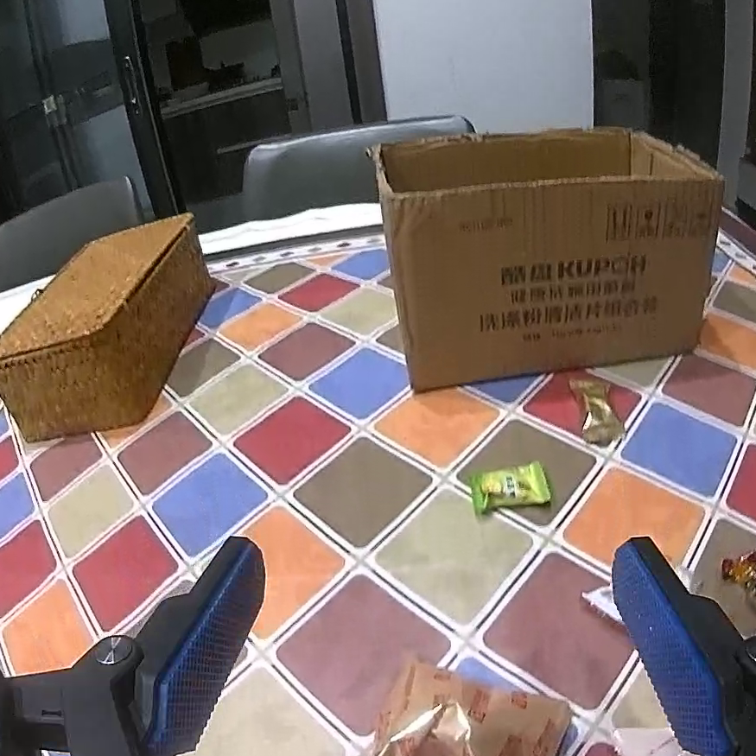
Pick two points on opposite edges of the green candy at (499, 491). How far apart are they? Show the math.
Real size ≈ 4.8 cm
Endpoints: (470, 497), (550, 483)
Apparent size = √((550 − 470)² + (497 − 483)²) = 81 px
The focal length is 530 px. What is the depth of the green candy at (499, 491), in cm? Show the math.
Distance from the camera = focal length × real size ÷ apparent size = 530 × 4.8 ÷ 81 = 31.4 cm
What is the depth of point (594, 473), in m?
0.32
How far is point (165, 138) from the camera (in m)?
1.40
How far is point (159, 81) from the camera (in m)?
2.90
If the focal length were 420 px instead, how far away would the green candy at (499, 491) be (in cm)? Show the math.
Distance from the camera = focal length × real size ÷ apparent size = 420 × 4.8 ÷ 81 = 24.9 cm
